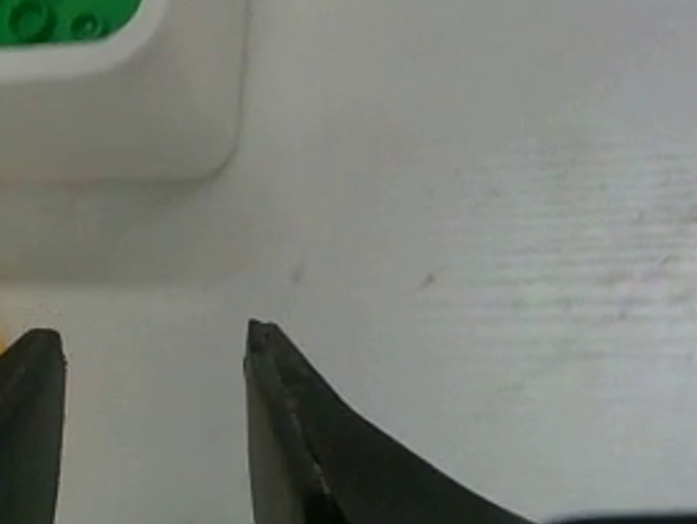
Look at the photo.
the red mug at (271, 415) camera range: not in the image
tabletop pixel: (585, 114)
